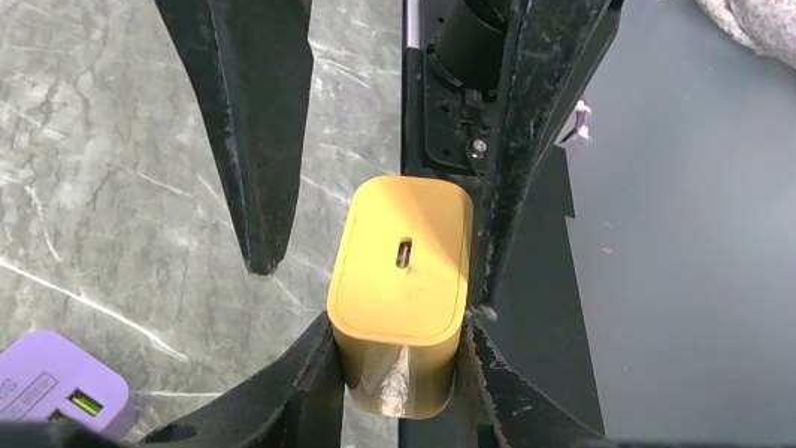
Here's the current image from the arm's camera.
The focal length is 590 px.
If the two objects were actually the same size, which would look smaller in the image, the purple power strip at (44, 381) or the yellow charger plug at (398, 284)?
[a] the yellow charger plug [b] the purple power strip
b
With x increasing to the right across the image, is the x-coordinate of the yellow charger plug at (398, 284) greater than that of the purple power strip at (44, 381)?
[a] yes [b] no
a
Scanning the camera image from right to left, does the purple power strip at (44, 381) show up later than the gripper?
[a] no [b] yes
b
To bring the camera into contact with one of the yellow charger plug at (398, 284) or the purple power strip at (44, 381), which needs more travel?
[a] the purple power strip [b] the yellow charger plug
a
